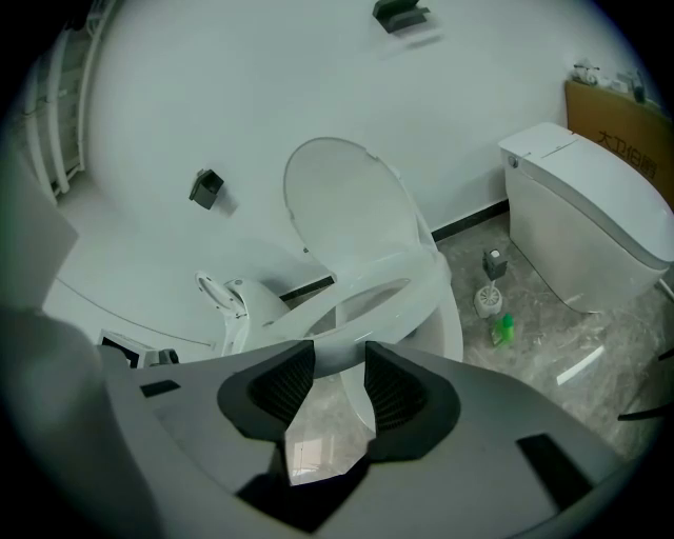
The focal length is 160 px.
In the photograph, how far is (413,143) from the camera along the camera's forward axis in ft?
1.725

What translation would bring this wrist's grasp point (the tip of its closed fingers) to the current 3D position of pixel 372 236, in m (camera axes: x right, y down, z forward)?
(0.112, -0.140, 0.369)

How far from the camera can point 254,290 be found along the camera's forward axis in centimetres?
100.8

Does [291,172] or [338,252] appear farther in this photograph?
[338,252]

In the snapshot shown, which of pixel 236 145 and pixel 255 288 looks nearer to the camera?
pixel 236 145

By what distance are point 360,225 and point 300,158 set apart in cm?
25.2

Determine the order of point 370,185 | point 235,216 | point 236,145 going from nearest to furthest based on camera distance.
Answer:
1. point 370,185
2. point 236,145
3. point 235,216

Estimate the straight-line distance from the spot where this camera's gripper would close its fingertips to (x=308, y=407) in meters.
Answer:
1.061

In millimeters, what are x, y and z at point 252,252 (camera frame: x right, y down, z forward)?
(-611, -92, 1064)

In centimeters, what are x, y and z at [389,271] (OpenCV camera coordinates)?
(16.0, 1.9, 48.2)

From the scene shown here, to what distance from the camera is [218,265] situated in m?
1.209

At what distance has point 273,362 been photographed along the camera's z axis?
69 millimetres

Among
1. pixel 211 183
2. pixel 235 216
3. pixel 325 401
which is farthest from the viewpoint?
pixel 235 216

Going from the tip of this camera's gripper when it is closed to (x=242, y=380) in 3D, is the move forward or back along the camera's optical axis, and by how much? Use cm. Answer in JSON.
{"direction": "back", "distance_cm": 5.6}

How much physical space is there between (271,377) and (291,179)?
18.37 inches

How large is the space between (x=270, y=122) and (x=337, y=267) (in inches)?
25.69

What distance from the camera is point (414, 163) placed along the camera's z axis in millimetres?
588

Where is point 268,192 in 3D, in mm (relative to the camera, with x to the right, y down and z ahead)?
(-353, -370, 734)

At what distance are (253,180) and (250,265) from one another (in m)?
0.711

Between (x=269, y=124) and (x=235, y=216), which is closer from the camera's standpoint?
(x=269, y=124)

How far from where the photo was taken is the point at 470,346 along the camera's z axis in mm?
509

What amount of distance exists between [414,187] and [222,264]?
4.864 feet

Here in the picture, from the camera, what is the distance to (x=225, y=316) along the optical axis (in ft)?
3.504

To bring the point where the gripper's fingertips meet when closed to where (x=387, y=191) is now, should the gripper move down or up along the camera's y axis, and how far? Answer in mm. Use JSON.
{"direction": "up", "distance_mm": 247}

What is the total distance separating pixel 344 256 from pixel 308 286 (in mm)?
875

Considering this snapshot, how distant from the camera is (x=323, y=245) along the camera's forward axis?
523mm

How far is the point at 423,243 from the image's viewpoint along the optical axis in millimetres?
447
